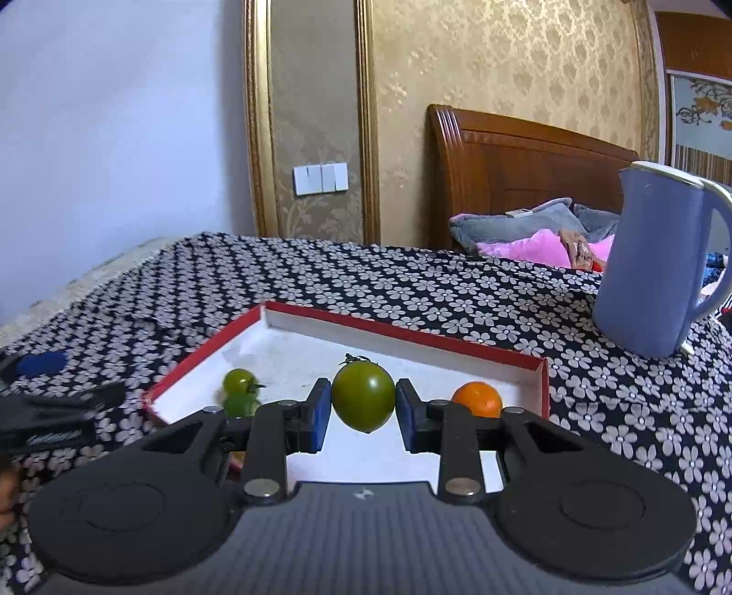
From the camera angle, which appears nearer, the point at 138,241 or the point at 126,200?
the point at 126,200

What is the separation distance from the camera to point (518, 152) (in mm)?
1193

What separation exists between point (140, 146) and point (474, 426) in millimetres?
1130

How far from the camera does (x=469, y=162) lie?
1.119 meters

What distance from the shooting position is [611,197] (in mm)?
1502

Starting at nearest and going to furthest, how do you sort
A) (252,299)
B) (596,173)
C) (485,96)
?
(252,299) → (485,96) → (596,173)

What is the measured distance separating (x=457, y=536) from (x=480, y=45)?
5.065ft

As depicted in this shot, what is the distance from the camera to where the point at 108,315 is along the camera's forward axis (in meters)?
0.453

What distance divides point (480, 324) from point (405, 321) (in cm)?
9.4

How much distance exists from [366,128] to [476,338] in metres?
0.868

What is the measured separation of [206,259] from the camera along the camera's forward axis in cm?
64.8

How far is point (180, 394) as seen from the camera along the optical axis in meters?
0.288

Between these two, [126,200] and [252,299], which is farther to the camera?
[126,200]

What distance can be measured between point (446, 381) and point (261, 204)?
853 mm

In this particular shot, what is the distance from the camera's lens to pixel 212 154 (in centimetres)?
93.1

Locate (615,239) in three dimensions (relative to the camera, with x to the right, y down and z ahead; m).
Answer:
(0.335, -0.088, 0.359)

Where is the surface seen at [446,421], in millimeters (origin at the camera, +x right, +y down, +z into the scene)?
(22, 30, 84)

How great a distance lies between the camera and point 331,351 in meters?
0.357

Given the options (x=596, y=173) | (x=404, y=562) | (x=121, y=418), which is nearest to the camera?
(x=404, y=562)

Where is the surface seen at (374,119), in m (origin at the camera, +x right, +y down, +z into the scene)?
(0.035, -0.598, 0.984)

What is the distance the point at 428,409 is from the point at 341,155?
1.048 m

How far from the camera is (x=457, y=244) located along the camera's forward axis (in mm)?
1131

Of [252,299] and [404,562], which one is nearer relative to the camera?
[404,562]
